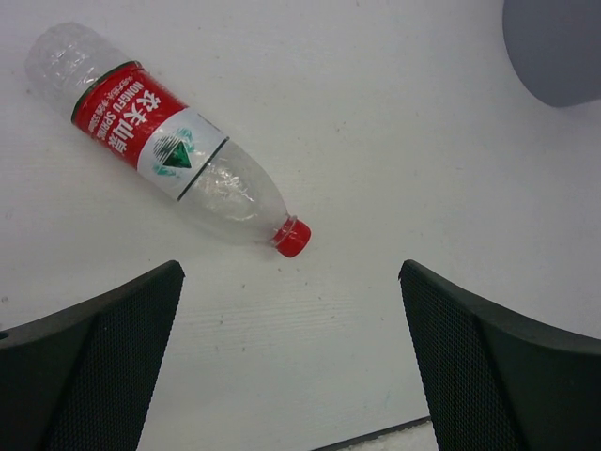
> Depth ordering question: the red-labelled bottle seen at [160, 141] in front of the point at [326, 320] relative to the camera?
yes
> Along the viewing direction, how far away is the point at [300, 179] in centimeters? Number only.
35.0
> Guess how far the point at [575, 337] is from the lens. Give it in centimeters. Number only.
7.5
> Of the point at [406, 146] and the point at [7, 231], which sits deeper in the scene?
point at [406, 146]
